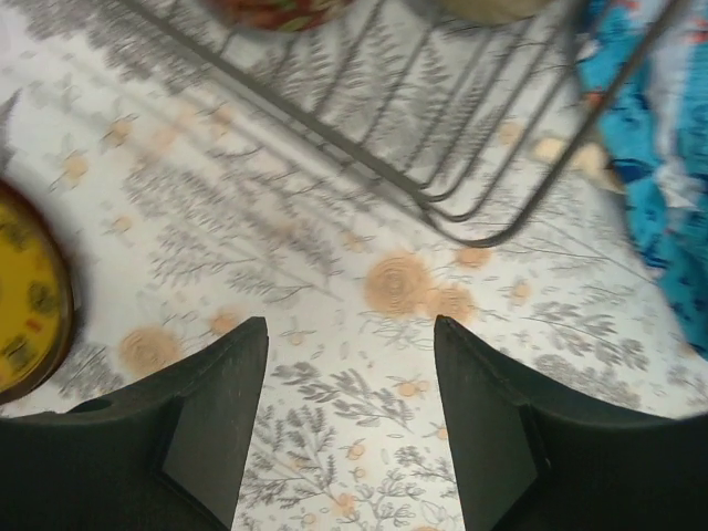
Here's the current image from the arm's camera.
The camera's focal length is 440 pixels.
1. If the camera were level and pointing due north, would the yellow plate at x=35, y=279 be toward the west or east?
west
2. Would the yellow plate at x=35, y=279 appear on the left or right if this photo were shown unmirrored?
left
